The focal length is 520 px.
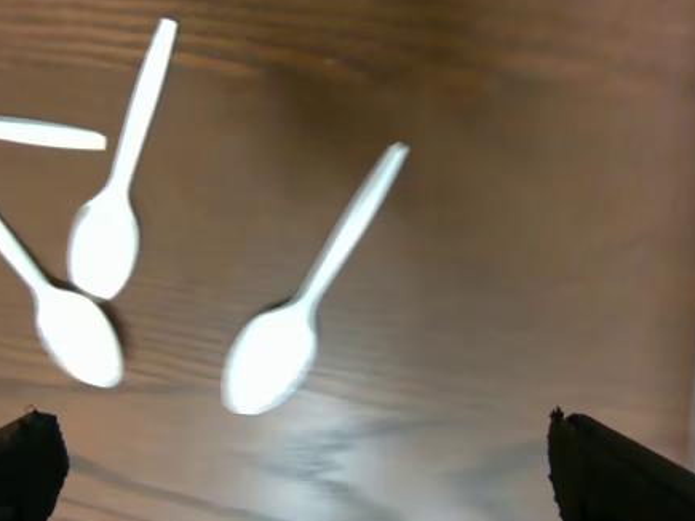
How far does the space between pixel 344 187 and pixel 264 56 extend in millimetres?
88

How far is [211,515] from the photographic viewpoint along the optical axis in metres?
0.297

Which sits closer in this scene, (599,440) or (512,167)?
(599,440)

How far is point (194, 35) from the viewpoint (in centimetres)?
29.1

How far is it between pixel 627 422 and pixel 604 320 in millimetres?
56

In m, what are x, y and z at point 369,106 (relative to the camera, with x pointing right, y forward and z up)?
(0.012, 0.289, 0.085)

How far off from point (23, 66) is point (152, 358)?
193mm

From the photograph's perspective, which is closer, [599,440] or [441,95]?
[599,440]

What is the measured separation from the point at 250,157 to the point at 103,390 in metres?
0.164

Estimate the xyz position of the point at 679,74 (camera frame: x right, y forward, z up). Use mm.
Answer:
(172, 284, 97)

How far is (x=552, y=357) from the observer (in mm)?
288

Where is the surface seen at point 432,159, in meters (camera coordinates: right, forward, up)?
(0.045, 0.288, 0.055)

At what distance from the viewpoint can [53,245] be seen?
0.971ft

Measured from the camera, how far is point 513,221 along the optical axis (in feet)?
0.944

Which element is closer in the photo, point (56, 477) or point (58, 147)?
point (56, 477)

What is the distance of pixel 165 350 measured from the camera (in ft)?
0.968

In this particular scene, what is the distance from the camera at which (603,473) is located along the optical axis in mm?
83

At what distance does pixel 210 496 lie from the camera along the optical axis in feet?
0.972

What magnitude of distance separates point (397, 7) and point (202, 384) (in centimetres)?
23.9

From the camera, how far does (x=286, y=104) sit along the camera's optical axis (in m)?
0.290

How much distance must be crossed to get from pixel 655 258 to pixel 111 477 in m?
0.330
